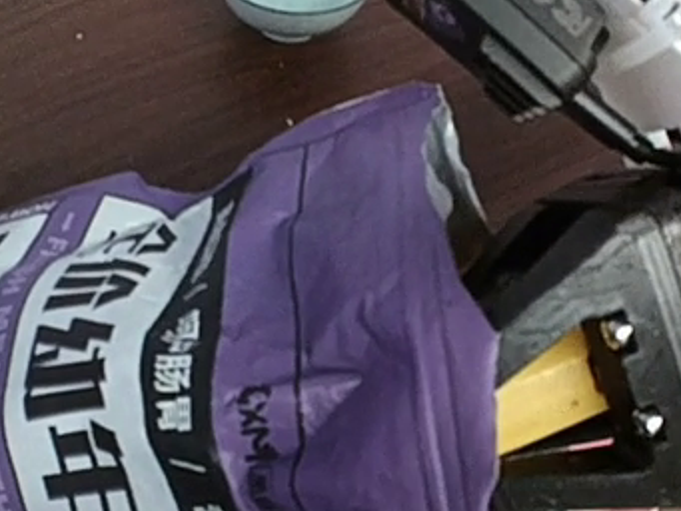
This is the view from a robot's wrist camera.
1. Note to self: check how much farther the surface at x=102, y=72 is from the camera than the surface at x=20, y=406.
Roughly 29.6 centimeters.
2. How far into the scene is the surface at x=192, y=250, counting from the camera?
Roughly 19.5 centimeters.
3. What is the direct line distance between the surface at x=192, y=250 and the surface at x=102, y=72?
Roughly 31.5 centimeters.
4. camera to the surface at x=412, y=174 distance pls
Roughly 17.4 centimeters.
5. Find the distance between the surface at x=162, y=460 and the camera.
Roughly 14.6 centimeters.
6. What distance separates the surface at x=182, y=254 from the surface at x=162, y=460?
Roughly 6.9 centimeters.
